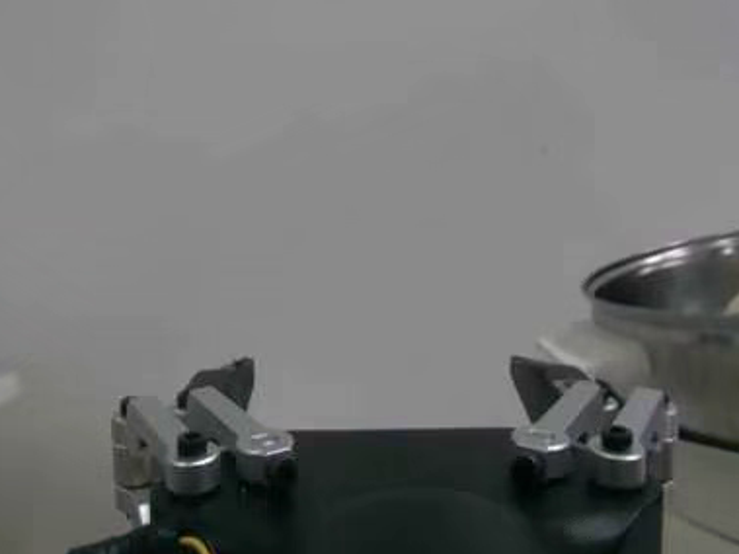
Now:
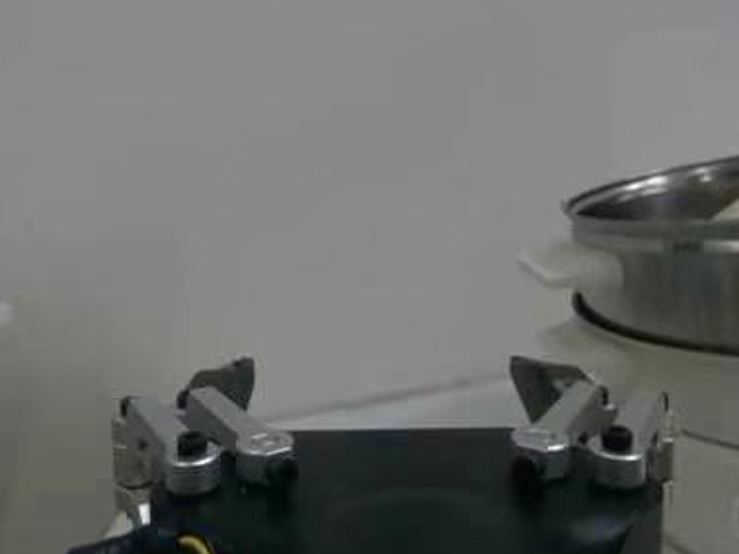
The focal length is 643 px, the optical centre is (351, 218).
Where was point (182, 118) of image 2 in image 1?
[193, 189]
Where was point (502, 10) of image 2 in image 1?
[513, 80]
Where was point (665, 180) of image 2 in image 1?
[686, 252]
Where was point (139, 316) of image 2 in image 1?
[147, 390]
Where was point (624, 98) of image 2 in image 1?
[639, 166]
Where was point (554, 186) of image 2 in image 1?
[571, 255]
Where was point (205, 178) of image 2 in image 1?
[216, 249]
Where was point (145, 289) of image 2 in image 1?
[154, 362]
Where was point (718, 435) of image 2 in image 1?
out of view
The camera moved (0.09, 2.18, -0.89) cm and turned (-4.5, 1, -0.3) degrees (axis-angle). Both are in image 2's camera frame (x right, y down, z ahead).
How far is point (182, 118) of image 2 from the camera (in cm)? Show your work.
Same point in image 1: (193, 189)
Lens distortion: small
With the camera's turn undone = (193, 189) rotated by (4.5, -1, 0.3) degrees = (180, 137)
Disparity in y = 137 − 118 = 19 px
Pixels from centre = 137 − 218 = -81 px
Depth = (focal length × move down − pixels from centre × move ahead) / disparity = (643 × 2.18 − (-81) × (-0.89)) / 19 = (1401.74 − 72.09) / 19 = 1329.65 / 19 = 70.0 cm
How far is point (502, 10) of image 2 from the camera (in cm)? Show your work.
Same point in image 1: (513, 80)
Lens distortion: small
With the camera's turn undone = (513, 80) rotated by (4.5, -1, 0.3) degrees = (505, 28)
Disparity in y = 28 − 10 = 18 px
Pixels from centre = 28 − 218 = -190 px
Depth = (focal length × move down − pixels from centre × move ahead) / disparity = (643 × 2.18 − (-190) × (-0.89)) / 18 = (1401.74 − 169.1) / 18 = 1232.64 / 18 = 68.5 cm
